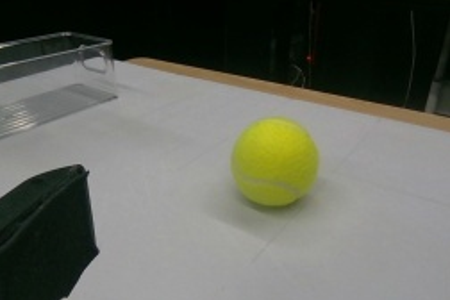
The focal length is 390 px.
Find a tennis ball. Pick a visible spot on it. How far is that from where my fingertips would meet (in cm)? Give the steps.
Where the fingertips would meet: at (279, 190), depth: about 11.2 cm
Tennis ball: at (274, 154), depth: about 26.5 cm
Forward = object depth - fingertip depth = 26.5 - 11.2 = 15.3 cm
Right of the fingertips: about 0.8 cm
Down from the fingertips: about -1.6 cm
Distance = sqrt(forward^2 + right^2 + down^2) = sqrt(15.3^2 + 0.8^2 + (-1.6)^2) = 15.4 cm
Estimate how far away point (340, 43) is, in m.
1.782
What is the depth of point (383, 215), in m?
0.294
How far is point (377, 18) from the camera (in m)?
1.610
